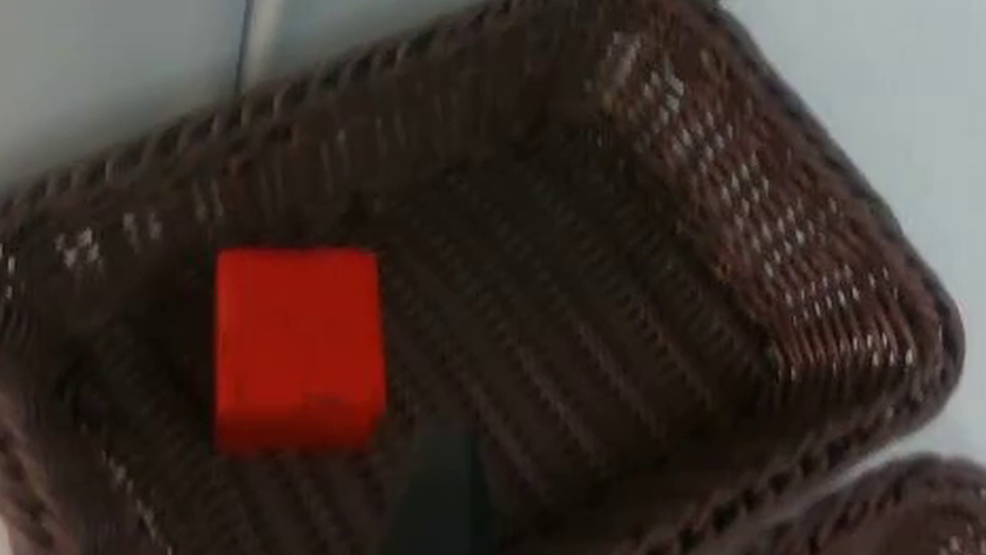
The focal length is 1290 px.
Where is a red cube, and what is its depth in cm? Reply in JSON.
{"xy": [299, 310], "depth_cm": 38.6}
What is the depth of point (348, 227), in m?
0.464
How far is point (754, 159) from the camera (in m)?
0.458
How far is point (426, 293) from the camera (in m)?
0.455
